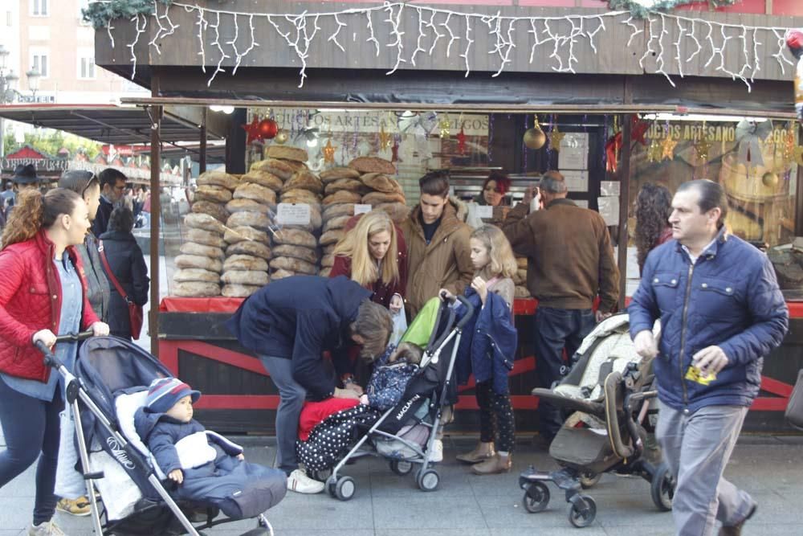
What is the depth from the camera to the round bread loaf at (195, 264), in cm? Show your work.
Edge pixels: (174, 260), (222, 265)
Physical span across the line of sight ≈ 35.6 cm
Span in the image = √((222 − 174)² + (265 − 260)²) = 48 px
Focal length ≈ 910 px
Distance = focal length × physical span / span in the image = 910 × 35.6 / 48 = 674.9 cm
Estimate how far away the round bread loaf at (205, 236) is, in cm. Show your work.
Edge pixels: (185, 235), (225, 243)
Physical span across the line of sight ≈ 30.5 cm
Span in the image = √((225 − 185)² + (243 − 235)²) = 41 px
Distance = focal length × physical span / span in the image = 910 × 30.5 / 41 = 677.0 cm
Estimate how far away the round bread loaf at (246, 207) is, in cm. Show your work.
Edge pixels: (226, 206), (271, 209)
Physical span across the line of sight ≈ 34.0 cm
Span in the image = √((271 − 226)² + (209 − 206)²) = 45 px
Distance = focal length × physical span / span in the image = 910 × 34.0 / 45 = 687.6 cm
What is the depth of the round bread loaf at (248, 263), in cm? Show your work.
Edge pixels: (223, 264), (268, 264)
Physical span across the line of sight ≈ 33.5 cm
Span in the image = 268 − 223 = 45 px
Distance = focal length × physical span / span in the image = 910 × 33.5 / 45 = 677.4 cm
